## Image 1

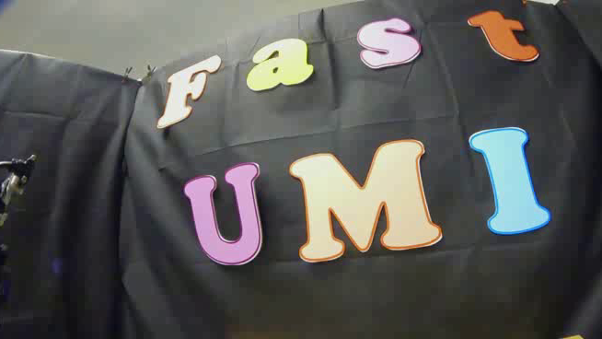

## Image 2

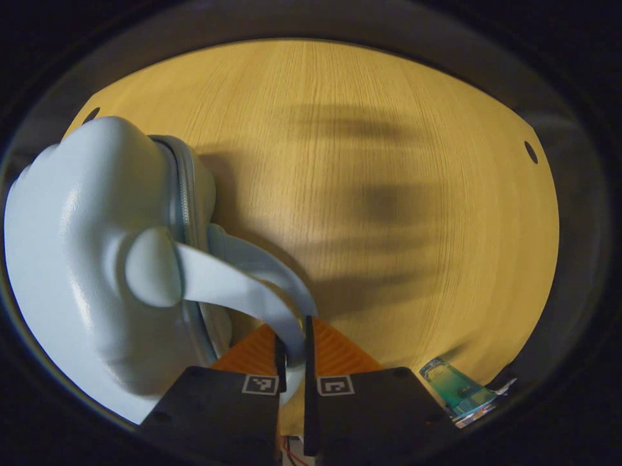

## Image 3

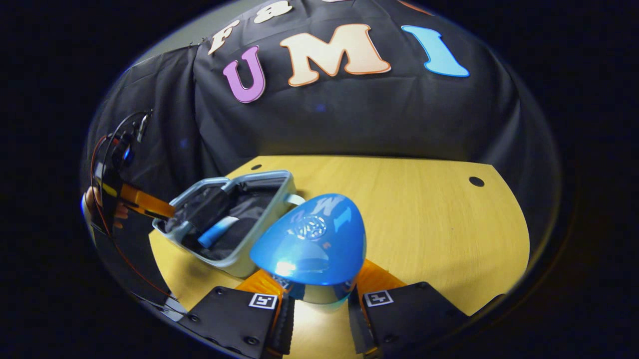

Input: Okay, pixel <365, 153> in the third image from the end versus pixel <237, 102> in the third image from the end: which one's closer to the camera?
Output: Pixel <365, 153> in the third image from the end
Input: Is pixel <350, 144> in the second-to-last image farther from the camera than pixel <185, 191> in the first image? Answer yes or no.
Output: No
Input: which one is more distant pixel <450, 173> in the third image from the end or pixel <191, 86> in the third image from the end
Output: Pixel <191, 86> in the third image from the end
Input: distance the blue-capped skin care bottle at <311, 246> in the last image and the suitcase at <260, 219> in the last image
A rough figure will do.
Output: Approximately 234 mm
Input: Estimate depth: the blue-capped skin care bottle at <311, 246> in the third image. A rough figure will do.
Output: Approximately 65 mm
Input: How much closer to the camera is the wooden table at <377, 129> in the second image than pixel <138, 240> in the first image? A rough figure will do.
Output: 843 mm
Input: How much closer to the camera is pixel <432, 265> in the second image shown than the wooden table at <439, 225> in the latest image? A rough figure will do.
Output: 59 mm
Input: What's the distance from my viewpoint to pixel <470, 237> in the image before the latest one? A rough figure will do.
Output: Approximately 191 mm
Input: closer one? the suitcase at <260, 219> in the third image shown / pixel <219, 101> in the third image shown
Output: The suitcase at <260, 219> in the third image shown
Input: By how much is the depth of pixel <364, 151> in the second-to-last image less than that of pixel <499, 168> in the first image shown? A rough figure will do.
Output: 430 mm
